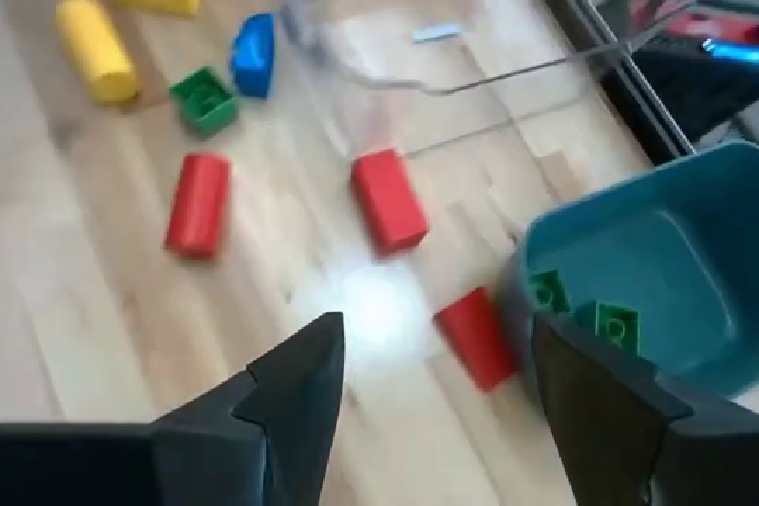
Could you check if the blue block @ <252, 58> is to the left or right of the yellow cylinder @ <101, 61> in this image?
Right.

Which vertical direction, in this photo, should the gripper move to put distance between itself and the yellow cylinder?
Down.

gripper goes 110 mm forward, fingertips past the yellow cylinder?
No.

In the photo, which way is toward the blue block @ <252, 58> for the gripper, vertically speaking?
Up.

